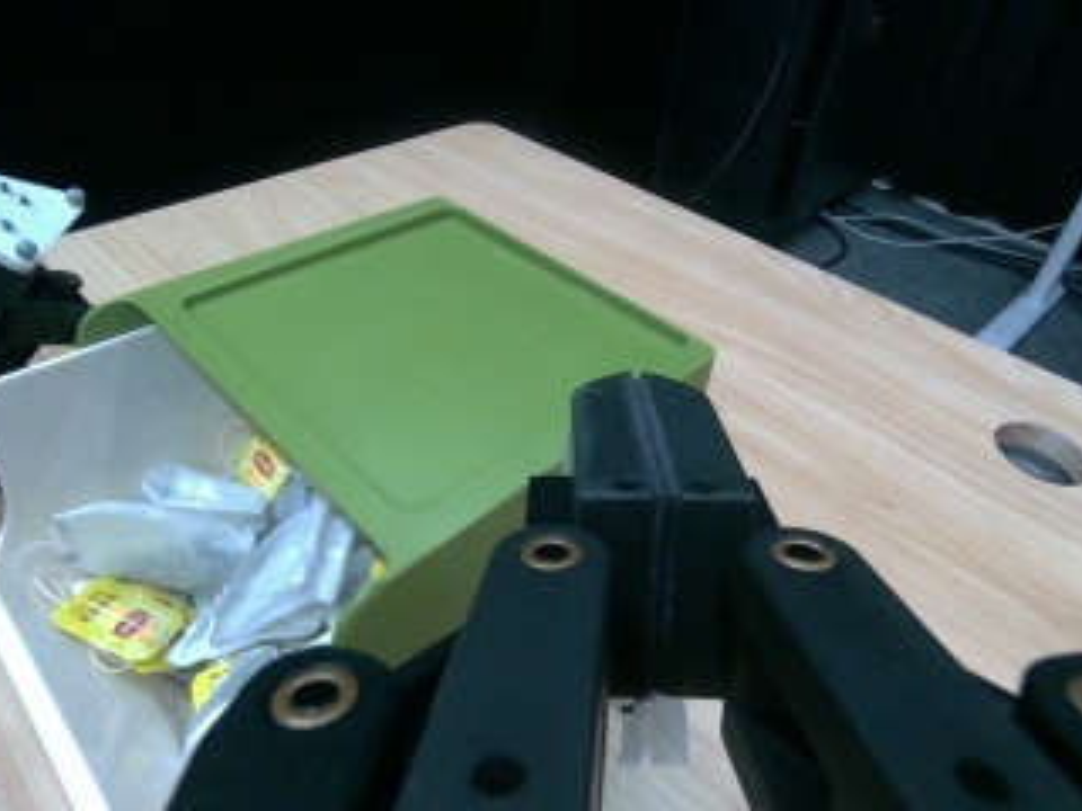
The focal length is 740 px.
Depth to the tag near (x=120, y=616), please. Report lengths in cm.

The depth is 23.7 centimetres.

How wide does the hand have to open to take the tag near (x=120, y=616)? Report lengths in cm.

I'd say 3.3 centimetres.

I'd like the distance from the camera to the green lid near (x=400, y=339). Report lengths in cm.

About 22.3 centimetres from the camera.

